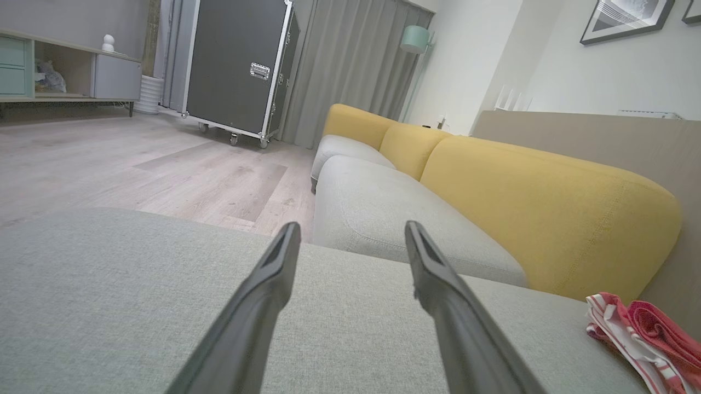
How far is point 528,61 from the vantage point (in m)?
1.711

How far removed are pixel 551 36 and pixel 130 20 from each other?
349.1 centimetres

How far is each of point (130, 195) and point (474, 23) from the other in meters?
2.650

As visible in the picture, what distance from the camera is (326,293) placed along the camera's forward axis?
0.309 m

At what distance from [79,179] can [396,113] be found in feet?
10.751

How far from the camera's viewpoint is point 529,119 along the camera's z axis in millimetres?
1350

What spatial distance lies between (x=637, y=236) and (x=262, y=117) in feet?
8.076

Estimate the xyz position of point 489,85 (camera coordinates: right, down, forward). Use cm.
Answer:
(92.5, -81.9, 175.2)

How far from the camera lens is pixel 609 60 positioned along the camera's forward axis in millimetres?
1257

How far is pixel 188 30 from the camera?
2922 mm

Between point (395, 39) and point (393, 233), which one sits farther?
point (395, 39)

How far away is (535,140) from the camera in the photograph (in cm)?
127.4

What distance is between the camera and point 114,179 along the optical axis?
3.891 feet

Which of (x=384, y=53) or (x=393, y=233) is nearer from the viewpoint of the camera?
(x=393, y=233)

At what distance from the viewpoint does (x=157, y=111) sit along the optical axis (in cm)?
271.4

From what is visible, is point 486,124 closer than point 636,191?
No

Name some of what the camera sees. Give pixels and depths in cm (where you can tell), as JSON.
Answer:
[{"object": "black wheeled case", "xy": [241, 66], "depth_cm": 221.6}, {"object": "garment", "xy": [646, 334]}]

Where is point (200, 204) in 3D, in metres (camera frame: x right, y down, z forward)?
(-0.686, -0.020, 1.218)
